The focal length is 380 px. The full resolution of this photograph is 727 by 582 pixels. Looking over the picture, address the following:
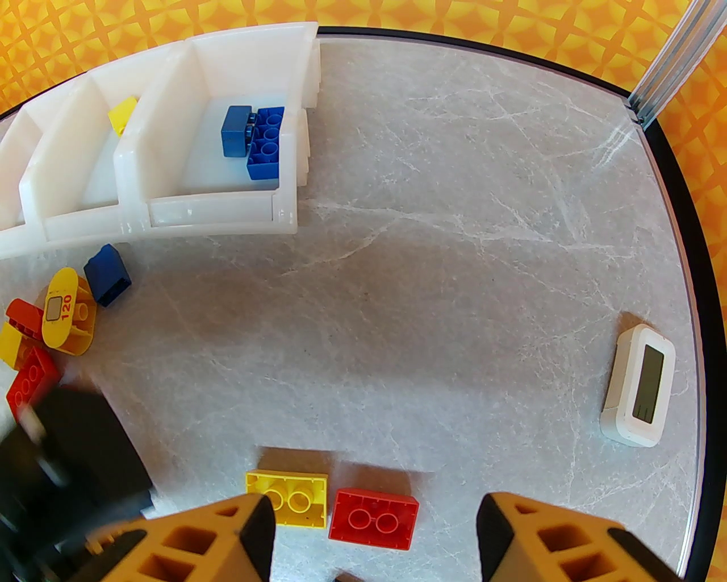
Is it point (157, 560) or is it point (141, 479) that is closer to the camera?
point (157, 560)

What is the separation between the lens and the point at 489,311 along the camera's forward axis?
0.254m

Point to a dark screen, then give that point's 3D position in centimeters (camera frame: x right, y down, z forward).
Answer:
[639,392], at (19.7, 5.8, 21.6)

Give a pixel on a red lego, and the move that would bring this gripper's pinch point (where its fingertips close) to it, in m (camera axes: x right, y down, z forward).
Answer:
[374, 519], offset (0.002, 0.070, 0.105)

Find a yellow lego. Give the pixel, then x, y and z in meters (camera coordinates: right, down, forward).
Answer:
[288,498], at (-0.045, 0.107, 0.196)

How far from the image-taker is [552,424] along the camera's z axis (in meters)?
0.233

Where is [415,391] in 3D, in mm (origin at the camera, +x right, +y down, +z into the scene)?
(31, 50, 237)

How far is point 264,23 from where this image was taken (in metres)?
0.348

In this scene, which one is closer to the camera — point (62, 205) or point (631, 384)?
point (631, 384)

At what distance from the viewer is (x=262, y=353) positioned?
9.46 inches

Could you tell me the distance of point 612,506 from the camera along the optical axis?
21.5cm

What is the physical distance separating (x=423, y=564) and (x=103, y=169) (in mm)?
427

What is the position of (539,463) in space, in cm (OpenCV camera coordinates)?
(11.8, 10.3, 22.5)

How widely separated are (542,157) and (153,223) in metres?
0.325

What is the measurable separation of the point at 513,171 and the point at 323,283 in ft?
0.613

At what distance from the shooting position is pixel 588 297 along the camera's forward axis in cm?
26.1

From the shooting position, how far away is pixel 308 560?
20.3 centimetres

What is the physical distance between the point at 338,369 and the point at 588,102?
1.332 feet

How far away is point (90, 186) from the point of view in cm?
27.3

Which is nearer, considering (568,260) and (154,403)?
(154,403)
